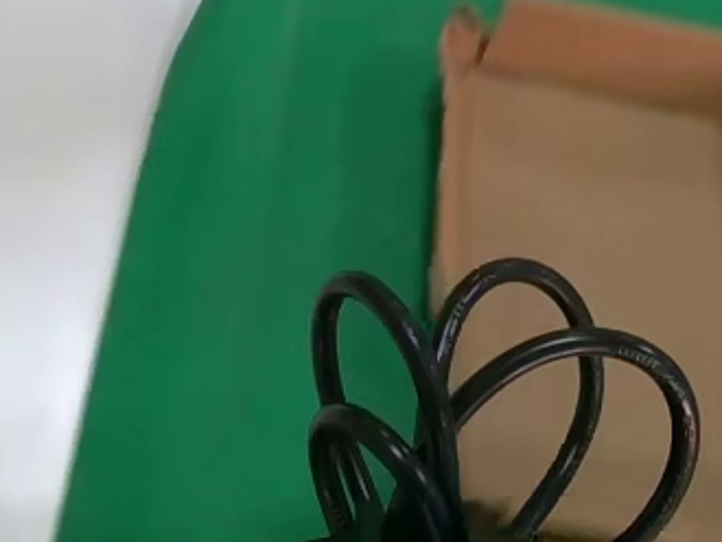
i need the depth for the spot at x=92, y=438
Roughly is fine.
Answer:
The range from the camera to the spot at x=92, y=438 is 0.35 m.
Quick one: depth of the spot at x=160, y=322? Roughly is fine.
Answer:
The spot at x=160, y=322 is at a depth of 0.38 m.
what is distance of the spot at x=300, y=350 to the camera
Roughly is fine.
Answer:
As far as I can tell, the spot at x=300, y=350 is 0.38 m from the camera.
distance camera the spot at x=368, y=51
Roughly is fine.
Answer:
The camera is separated from the spot at x=368, y=51 by 0.45 m.
